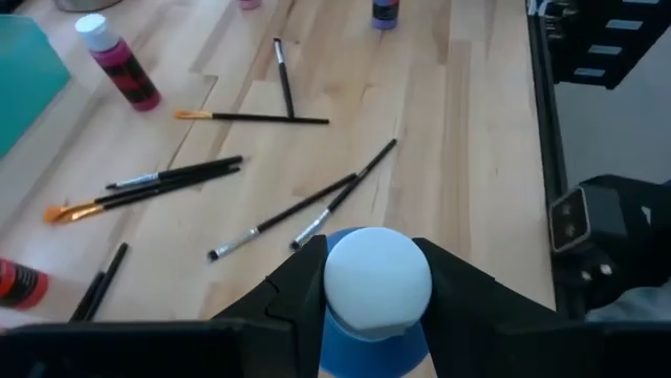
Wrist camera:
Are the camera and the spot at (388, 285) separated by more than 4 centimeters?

yes

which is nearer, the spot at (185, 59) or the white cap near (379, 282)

The white cap near (379, 282) sits closer.

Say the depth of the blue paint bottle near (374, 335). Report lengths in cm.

Looks like 8.2 centimeters.

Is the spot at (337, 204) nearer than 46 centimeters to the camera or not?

yes

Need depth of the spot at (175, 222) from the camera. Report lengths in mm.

The camera is 333 millimeters from the spot at (175, 222).

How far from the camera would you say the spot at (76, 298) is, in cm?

It's 29.9 centimeters away.

